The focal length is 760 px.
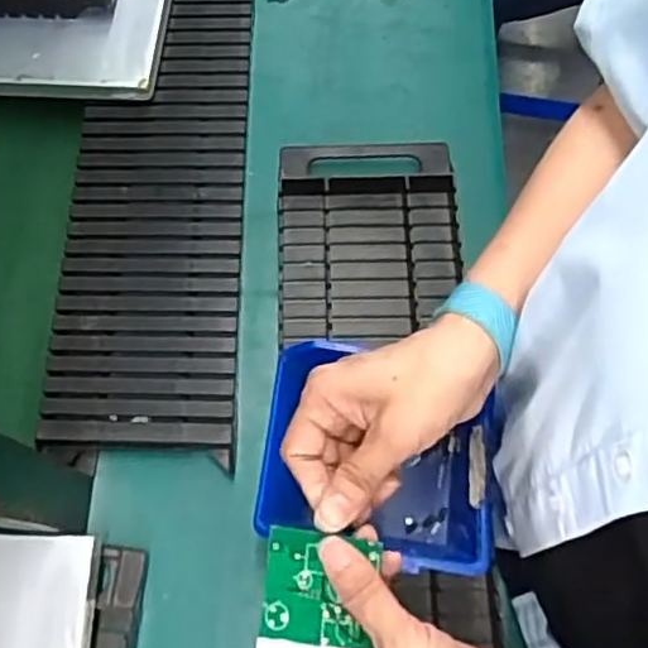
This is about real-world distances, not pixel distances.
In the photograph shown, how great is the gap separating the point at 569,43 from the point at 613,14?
1463mm

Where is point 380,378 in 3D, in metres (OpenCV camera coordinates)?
(0.025, 0.023, 0.360)

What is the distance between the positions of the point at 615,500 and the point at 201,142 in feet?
1.412

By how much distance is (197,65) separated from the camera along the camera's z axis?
614 mm

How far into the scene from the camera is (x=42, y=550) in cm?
47.7

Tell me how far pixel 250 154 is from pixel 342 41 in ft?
0.491

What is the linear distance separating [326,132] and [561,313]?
375 millimetres

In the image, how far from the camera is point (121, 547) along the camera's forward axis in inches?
20.87

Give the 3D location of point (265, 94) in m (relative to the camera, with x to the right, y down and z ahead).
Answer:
(-0.052, -0.205, 0.649)

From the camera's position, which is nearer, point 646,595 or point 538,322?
point 646,595

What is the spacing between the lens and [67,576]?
478 millimetres

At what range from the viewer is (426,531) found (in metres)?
0.506

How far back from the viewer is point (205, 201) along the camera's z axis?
1.893ft

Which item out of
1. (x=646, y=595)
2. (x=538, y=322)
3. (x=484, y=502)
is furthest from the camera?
(x=484, y=502)

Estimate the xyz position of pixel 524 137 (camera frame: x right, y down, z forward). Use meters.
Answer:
(0.385, -0.365, 1.459)

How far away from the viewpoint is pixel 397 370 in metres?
0.359

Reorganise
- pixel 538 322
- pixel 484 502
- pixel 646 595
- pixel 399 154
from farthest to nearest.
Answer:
1. pixel 399 154
2. pixel 484 502
3. pixel 538 322
4. pixel 646 595

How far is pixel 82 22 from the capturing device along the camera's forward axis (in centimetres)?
59.2

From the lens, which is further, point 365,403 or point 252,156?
point 252,156

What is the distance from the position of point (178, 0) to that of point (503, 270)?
426mm

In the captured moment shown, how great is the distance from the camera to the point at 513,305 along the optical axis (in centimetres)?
37.5

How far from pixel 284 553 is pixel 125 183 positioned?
339 mm

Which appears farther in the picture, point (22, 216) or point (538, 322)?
point (22, 216)
